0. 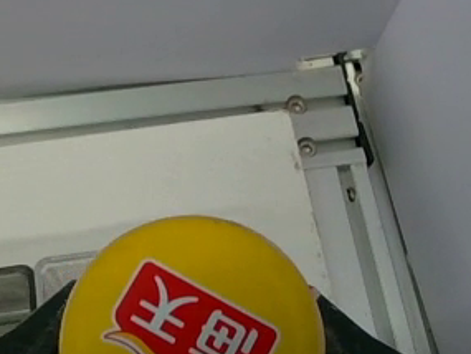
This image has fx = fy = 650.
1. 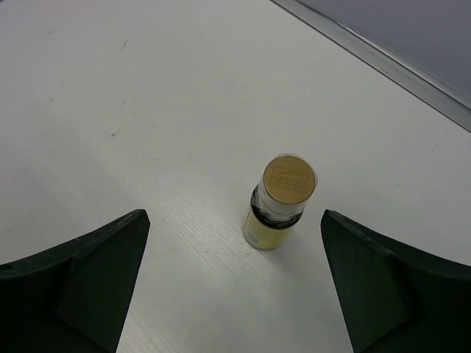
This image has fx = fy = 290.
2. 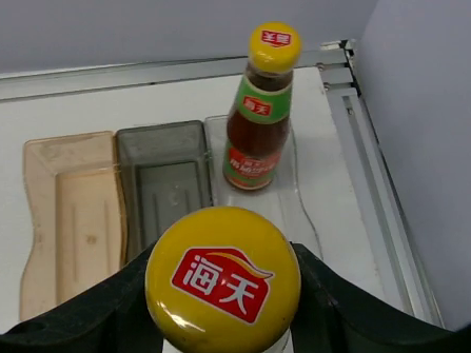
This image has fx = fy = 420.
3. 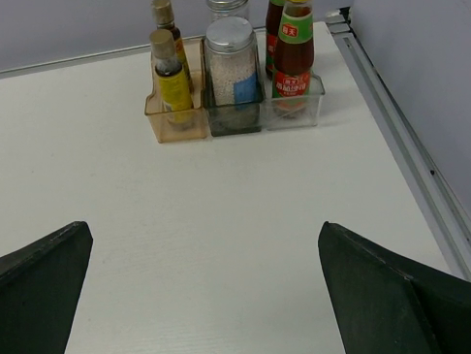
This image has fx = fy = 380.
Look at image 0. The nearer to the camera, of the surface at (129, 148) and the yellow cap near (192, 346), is the yellow cap near (192, 346).
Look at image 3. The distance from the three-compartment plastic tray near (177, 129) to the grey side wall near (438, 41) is 14 inches.
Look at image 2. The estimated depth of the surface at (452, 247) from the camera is 15 inches.
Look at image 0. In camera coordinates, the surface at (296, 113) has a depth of 16 inches.
